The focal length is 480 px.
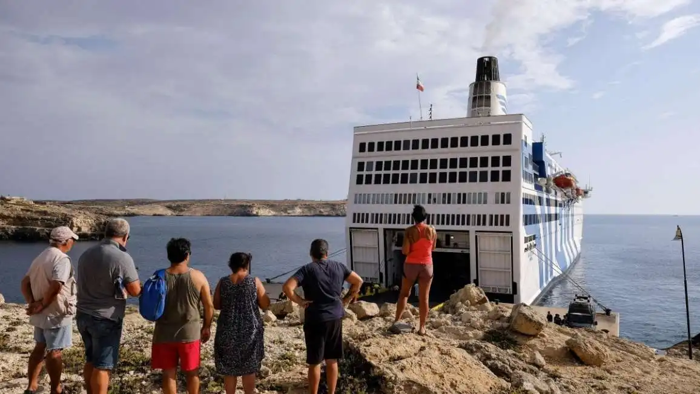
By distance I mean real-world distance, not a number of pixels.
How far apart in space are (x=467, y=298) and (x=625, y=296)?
113 ft

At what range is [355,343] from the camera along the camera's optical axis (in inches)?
290

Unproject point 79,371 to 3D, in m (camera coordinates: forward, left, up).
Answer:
(7.46, 4.22, -2.71)

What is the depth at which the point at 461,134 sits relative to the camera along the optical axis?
2730 cm

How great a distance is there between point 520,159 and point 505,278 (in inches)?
255

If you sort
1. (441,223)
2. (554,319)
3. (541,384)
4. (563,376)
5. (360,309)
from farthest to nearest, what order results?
(441,223) > (554,319) > (360,309) > (563,376) > (541,384)

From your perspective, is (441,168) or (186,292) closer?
(186,292)

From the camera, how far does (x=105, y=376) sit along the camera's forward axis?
515 cm

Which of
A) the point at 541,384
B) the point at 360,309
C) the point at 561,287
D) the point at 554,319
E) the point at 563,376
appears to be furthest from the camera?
the point at 561,287

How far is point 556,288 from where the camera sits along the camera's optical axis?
140 feet

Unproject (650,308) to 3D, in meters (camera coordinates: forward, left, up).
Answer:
(37.84, -23.71, -8.83)

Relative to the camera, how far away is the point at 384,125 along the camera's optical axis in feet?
96.4

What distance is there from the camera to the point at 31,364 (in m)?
5.92

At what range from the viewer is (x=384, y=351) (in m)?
7.08

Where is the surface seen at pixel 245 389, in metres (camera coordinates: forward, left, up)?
(5.46, 1.19, -2.19)

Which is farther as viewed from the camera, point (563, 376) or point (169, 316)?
point (563, 376)

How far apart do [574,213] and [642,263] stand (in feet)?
59.3

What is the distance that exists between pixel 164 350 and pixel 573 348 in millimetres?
7955

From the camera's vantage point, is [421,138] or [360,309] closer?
[360,309]

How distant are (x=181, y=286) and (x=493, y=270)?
77.1ft

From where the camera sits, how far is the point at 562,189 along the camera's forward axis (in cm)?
3869

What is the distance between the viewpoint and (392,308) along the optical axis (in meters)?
13.3

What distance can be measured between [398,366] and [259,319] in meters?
2.31
